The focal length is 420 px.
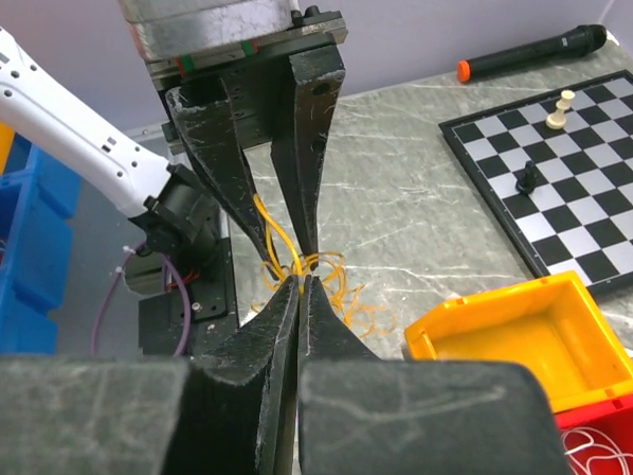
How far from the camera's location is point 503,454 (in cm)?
2.9

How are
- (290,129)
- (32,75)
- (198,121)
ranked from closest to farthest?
(198,121) < (290,129) < (32,75)

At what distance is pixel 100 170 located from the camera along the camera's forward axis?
16.04 inches

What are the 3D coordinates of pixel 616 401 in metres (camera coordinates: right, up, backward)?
(0.258, -0.141, -0.355)

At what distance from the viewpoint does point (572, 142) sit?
0.579 metres

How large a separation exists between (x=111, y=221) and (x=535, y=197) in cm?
60.0

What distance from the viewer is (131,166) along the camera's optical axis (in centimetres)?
42.4

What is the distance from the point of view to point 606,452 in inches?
15.59

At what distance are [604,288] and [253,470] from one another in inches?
20.70

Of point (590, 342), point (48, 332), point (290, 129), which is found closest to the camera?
point (290, 129)

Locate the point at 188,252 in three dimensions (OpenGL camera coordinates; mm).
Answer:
(-159, -19, -519)

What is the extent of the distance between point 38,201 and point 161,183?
228 millimetres

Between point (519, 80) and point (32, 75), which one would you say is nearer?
point (32, 75)

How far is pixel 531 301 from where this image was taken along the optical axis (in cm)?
44.4

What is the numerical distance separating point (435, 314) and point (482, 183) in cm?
22.9

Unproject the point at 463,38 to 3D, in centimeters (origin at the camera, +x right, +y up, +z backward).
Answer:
(25.6, 34.6, -71.7)

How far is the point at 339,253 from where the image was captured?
551 millimetres

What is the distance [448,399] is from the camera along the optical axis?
32 mm

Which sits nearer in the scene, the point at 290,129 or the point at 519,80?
the point at 290,129

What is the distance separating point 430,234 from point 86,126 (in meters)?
0.416

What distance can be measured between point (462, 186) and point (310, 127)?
0.453 meters

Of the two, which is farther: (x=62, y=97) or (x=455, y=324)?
(x=455, y=324)

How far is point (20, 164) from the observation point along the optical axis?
0.581m
